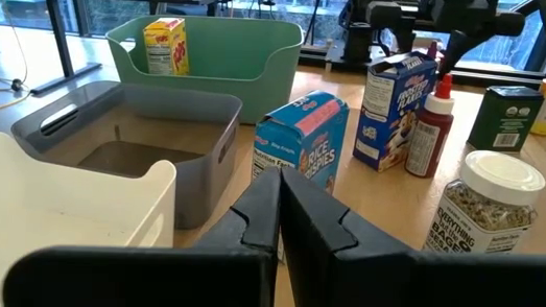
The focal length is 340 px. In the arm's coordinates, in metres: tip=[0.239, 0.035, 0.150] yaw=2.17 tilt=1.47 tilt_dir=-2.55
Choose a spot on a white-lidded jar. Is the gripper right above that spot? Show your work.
White-lidded jar: at (484, 218)
Spot straight below the gripper: below the picture
Offset right in the picture ~ 0.149 m
Offset up in the picture ~ 0.078 m
Picture right, in the arm's axes = (cos(yaw), sin(yaw)) = (cos(2.17), sin(2.17)) = (-0.564, 0.826)
Picture up, in the arm's axes = (-sin(yaw), cos(yaw)) = (-0.826, -0.564)
Move = offset right * picture right + offset up * picture up = 0.149 * (-0.564, 0.826) + 0.078 * (-0.826, -0.564) = (-0.148, 0.079) m
Target = tip + move = (0.239, 0.035) + (-0.148, 0.079) = (0.091, 0.114) m
Distance to move = sqrt((-0.148)**2 + 0.079**2) = 0.168 m
Lined up (within 0.02 m)? 0.168 >= 0.02, so no
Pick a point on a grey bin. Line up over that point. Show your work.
Grey bin: at (118, 125)
Spot straight below the gripper: below the picture
Offset right in the picture ~ -0.169 m
Offset up in the picture ~ 0.304 m
Picture right, in the arm's axes = (cos(yaw), sin(yaw)) = (cos(2.17), sin(2.17)) = (-0.564, 0.826)
Picture up, in the arm's axes = (-sin(yaw), cos(yaw)) = (-0.826, -0.564)
Move = offset right * picture right + offset up * picture up = -0.169 * (-0.564, 0.826) + 0.304 * (-0.826, -0.564) = (-0.156, -0.311) m
Target = tip + move = (0.239, 0.035) + (-0.156, -0.311) = (0.083, -0.276) m
Distance to move = sqrt((-0.156)**2 + (-0.311)**2) = 0.348 m
Lined up already (within 0.02 m)? 0.348 >= 0.02, so no
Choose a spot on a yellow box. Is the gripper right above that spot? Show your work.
Yellow box: at (164, 31)
Spot straight below the gripper: below the picture
Offset right in the picture ~ -0.125 m
Offset up in the picture ~ 0.400 m
Picture right, in the arm's axes = (cos(yaw), sin(yaw)) = (cos(2.17), sin(2.17)) = (-0.564, 0.826)
Picture up, in the arm's axes = (-sin(yaw), cos(yaw)) = (-0.826, -0.564)
Move = offset right * picture right + offset up * picture up = -0.125 * (-0.564, 0.826) + 0.400 * (-0.826, -0.564) = (-0.260, -0.329) m
Target = tip + move = (0.239, 0.035) + (-0.260, -0.329) = (-0.021, -0.294) m
Distance to move = sqrt((-0.260)**2 + (-0.329)**2) = 0.419 m
Lined up (within 0.02 m)? 0.419 >= 0.02, so no
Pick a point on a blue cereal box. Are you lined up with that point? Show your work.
Blue cereal box: at (401, 77)
Spot straight below the gripper: below the picture
Offset right in the picture ~ 0.152 m
Offset up in the picture ~ 0.242 m
Picture right, in the arm's axes = (cos(yaw), sin(yaw)) = (cos(2.17), sin(2.17)) = (-0.564, 0.826)
Picture up, in the arm's axes = (-sin(yaw), cos(yaw)) = (-0.826, -0.564)
Move = offset right * picture right + offset up * picture up = 0.152 * (-0.564, 0.826) + 0.242 * (-0.826, -0.564) = (-0.286, -0.011) m
Target = tip + move = (0.239, 0.035) + (-0.286, -0.011) = (-0.047, 0.024) m
Distance to move = sqrt((-0.286)**2 + (-0.011)**2) = 0.286 m
Lined up (within 0.02 m)? 0.286 >= 0.02, so no
